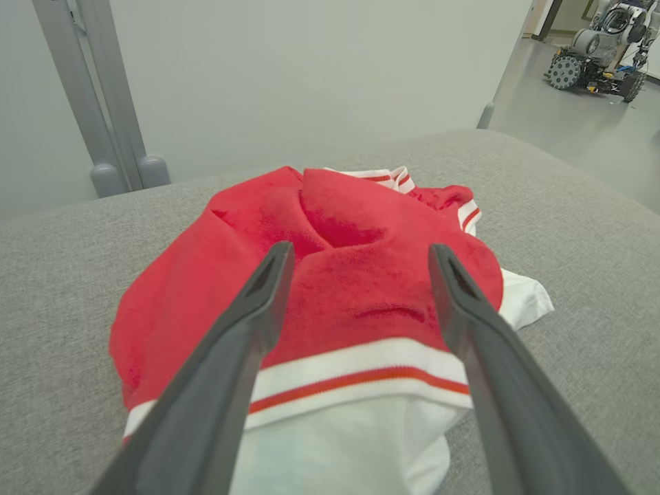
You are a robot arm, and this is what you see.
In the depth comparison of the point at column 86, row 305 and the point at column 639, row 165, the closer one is the point at column 86, row 305.
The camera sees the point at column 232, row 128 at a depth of 610 mm.
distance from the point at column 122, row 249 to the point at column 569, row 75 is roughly 2681 mm
